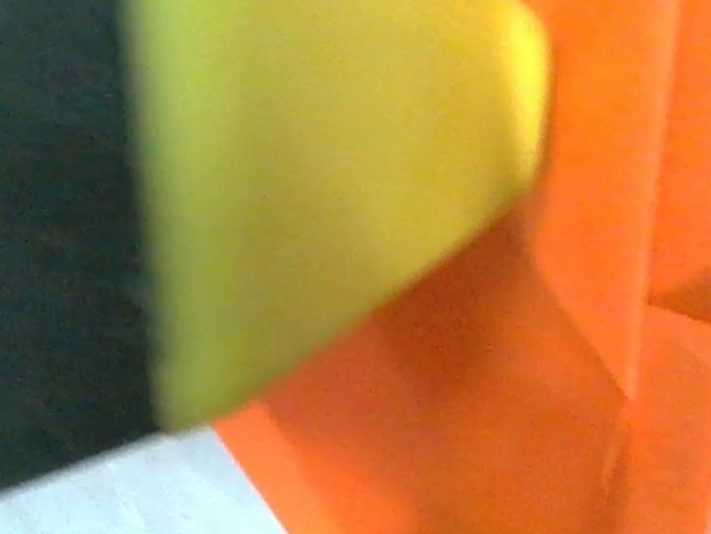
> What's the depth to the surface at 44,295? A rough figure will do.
42 mm
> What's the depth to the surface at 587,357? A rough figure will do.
69 mm
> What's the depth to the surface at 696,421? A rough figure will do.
64 mm
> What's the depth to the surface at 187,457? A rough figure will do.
123 mm
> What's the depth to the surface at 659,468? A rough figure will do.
67 mm
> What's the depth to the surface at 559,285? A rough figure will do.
69 mm
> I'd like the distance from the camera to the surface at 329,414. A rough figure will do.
95 mm
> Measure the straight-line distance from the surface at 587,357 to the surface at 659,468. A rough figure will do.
12 mm
